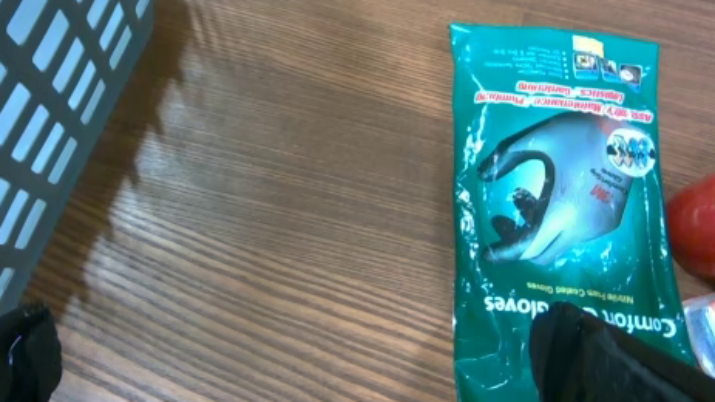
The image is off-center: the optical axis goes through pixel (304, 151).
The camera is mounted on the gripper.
Express the location of the teal packet relative to the camera as a 3D vector in millimeters, with the axes being x right, y down, z forward. -> (154, 31, 298)
